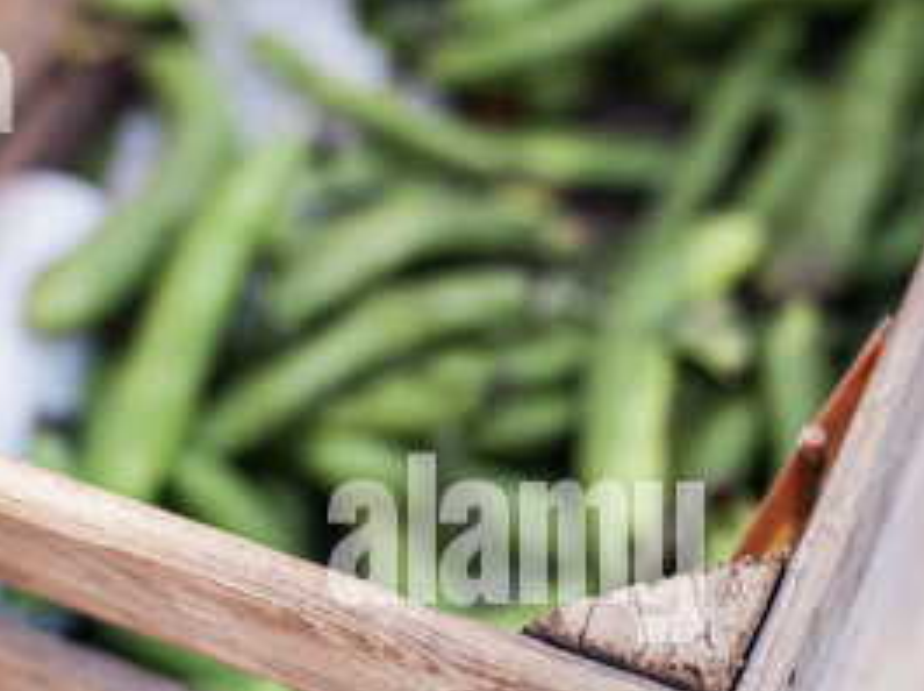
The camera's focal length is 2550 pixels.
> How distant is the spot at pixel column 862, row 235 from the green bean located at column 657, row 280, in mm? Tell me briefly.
Somewhere around 66 millimeters.
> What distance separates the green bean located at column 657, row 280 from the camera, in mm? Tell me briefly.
Around 732 millimeters.
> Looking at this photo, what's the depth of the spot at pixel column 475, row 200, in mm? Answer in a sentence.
It's roughly 764 millimeters from the lens.
